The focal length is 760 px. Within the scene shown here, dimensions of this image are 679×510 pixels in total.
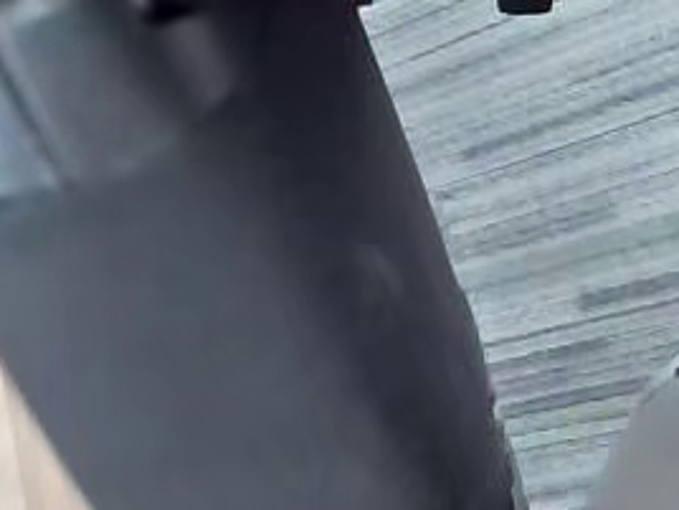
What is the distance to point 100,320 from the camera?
0.056 meters

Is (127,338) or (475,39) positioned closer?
(127,338)

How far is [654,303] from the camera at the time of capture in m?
0.570

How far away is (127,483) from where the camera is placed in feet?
0.213

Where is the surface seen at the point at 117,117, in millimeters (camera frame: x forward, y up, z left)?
(47, 8, 13)

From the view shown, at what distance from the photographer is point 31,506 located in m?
0.837

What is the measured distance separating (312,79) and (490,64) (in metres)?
0.601

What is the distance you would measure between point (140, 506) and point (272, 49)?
3.8 cm

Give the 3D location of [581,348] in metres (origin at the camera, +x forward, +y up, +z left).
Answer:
(0.606, -0.075, -0.192)

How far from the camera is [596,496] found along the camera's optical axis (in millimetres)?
107

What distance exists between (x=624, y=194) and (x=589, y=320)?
105 mm

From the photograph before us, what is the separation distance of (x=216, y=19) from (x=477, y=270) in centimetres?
61.4

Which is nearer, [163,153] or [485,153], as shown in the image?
[163,153]

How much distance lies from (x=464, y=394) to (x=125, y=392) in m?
0.027

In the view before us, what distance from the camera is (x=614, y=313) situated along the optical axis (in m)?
0.588

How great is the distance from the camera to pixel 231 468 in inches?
2.49

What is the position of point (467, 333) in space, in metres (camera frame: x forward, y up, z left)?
(0.069, -0.007, -0.011)

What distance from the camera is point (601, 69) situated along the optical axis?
0.570m

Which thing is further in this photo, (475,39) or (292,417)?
(475,39)

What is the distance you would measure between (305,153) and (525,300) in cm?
59.7

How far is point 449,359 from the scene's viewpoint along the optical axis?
65mm
